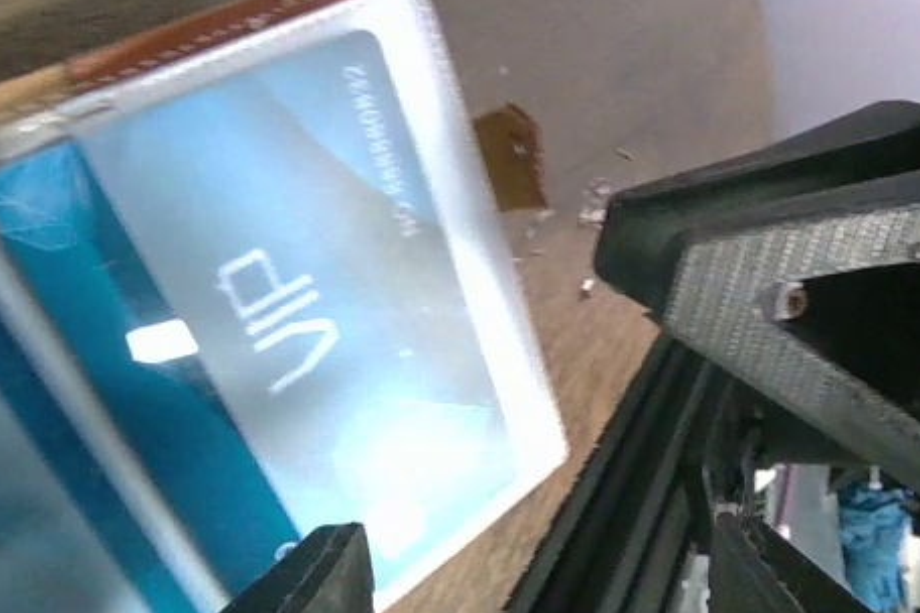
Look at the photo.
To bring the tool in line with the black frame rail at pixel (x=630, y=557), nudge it right.
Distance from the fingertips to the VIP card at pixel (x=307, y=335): 47 mm.
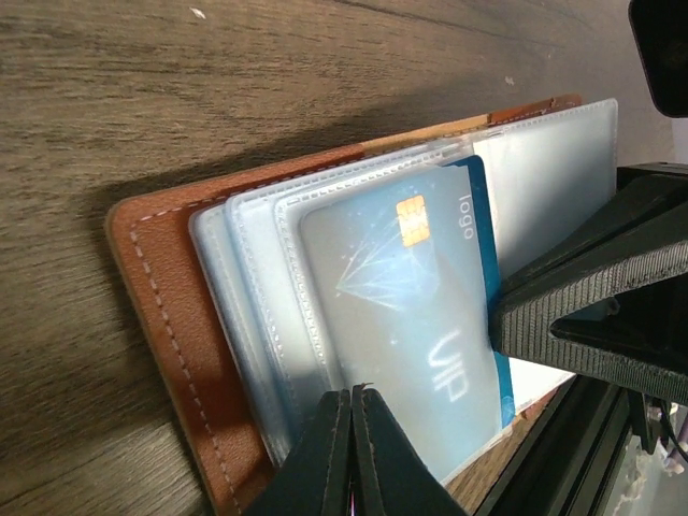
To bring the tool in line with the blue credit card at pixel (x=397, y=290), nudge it right.
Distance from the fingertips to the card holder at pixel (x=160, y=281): 51 mm.
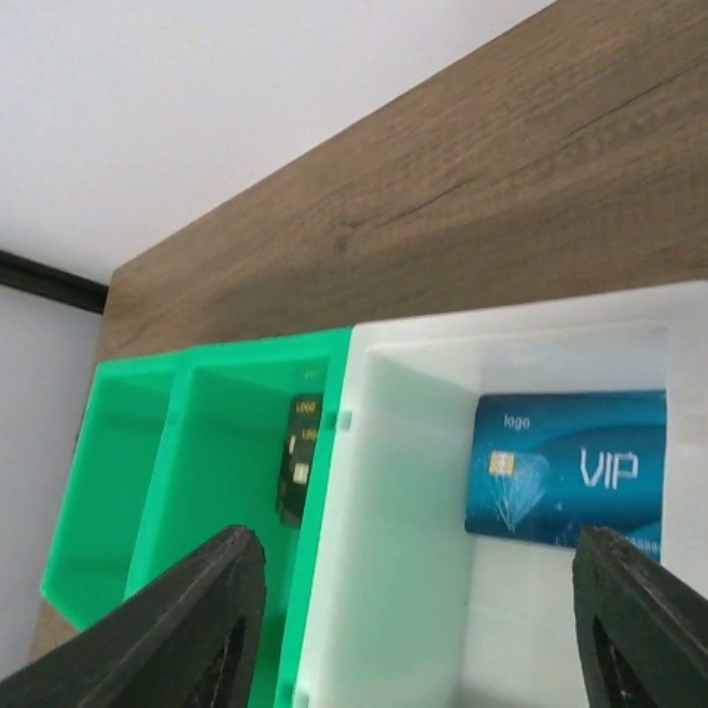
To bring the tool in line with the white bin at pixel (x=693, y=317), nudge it right.
